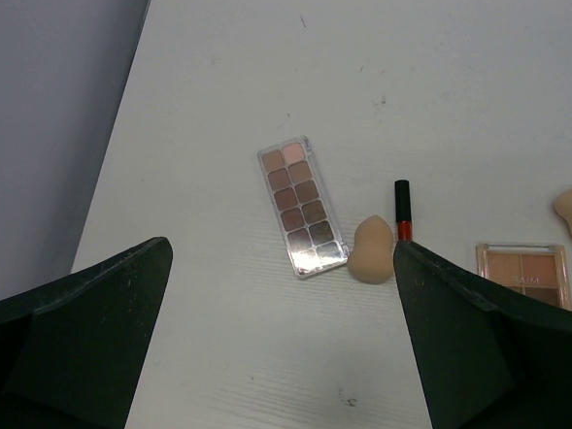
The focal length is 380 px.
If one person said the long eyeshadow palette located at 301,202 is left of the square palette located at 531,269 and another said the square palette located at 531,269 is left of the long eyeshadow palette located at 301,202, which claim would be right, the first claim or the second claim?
the first claim
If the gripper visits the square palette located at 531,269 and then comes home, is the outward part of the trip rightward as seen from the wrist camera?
yes
